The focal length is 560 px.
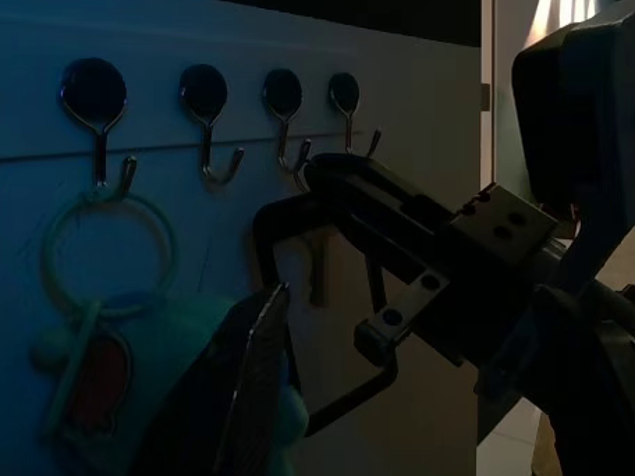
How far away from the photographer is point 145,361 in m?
0.17

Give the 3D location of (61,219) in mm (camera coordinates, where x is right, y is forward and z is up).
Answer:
(-75, 171, 5)

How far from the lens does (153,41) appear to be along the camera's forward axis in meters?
0.20

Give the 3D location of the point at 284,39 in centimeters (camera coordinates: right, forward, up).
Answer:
(-1.4, 24.8, 8.7)

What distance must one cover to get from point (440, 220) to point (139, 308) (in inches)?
4.14

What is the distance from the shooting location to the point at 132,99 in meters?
0.19

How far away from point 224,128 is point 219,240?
0.04 meters

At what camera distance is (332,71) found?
10.72 inches

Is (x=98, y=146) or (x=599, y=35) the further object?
(x=98, y=146)

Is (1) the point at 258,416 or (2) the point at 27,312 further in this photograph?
(2) the point at 27,312

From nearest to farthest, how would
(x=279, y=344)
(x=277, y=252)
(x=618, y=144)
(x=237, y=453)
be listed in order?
(x=237, y=453) < (x=279, y=344) < (x=618, y=144) < (x=277, y=252)

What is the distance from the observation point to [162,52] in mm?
199

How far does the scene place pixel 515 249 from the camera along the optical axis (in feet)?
0.58

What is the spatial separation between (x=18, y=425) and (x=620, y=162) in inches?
6.96

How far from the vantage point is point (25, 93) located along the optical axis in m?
0.16

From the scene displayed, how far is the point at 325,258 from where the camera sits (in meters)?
0.27

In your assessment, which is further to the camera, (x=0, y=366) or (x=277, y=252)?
(x=277, y=252)

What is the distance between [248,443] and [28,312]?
112 mm

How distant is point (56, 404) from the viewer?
0.541ft

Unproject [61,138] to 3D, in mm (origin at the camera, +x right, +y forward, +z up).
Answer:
(-75, 171, 29)

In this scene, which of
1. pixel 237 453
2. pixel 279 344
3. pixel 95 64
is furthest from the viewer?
pixel 95 64

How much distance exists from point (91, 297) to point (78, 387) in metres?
0.03
